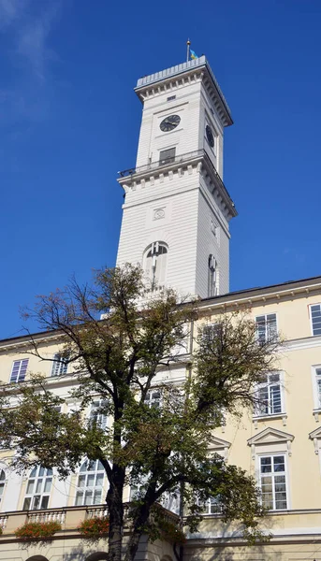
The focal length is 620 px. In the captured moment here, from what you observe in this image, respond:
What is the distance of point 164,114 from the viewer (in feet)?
170

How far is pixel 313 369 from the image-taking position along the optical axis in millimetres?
26797

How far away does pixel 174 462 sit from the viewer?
792 inches

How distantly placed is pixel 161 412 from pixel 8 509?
12.7 meters

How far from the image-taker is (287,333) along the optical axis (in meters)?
28.3

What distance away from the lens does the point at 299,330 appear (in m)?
28.1

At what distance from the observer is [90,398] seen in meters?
22.4

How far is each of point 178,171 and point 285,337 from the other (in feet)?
67.8

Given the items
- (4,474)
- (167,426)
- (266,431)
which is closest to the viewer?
(167,426)

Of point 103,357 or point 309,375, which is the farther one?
point 309,375

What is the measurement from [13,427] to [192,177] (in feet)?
90.8

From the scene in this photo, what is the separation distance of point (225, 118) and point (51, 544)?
41.4 metres

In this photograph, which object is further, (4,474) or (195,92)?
(195,92)

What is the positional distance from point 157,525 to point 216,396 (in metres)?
6.24

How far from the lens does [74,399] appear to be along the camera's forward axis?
3156 cm

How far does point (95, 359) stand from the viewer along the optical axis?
2198cm

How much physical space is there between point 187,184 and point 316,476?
2506cm

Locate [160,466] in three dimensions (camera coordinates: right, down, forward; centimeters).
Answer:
(0, 595, 1972)

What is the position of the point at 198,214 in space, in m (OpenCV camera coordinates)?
(2.63, -4.52, 42.19)

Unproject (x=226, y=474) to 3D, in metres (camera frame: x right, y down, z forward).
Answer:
(2.19, 6.41, 20.33)

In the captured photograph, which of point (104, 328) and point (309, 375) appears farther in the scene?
point (309, 375)

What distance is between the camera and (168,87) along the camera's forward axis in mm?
53188

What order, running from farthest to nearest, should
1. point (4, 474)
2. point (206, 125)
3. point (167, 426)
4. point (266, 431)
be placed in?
point (206, 125) > point (4, 474) > point (266, 431) > point (167, 426)
